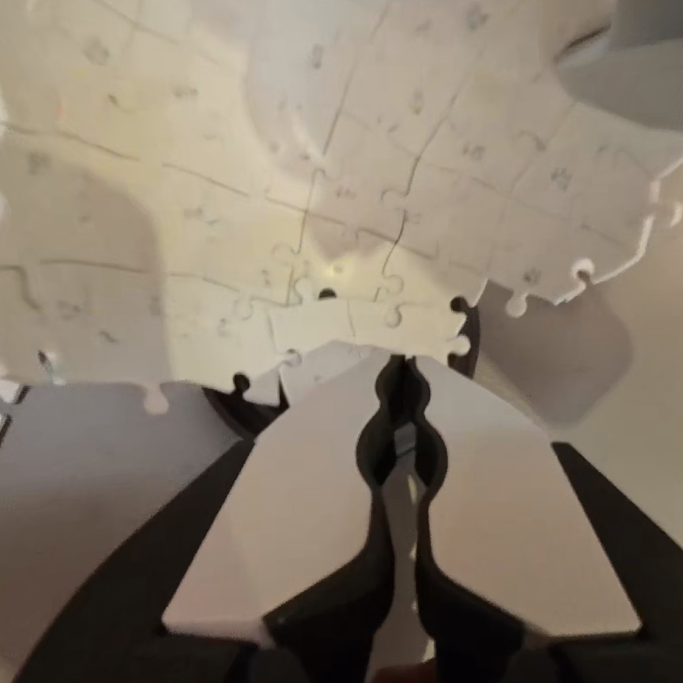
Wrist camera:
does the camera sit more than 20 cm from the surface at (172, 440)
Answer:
No
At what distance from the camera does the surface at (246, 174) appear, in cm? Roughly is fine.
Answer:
13 cm
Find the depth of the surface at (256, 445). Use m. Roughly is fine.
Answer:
0.09 m
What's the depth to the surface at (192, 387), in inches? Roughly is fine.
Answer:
6 in
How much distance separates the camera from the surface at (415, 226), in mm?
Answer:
149 mm
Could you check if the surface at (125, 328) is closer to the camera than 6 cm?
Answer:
No
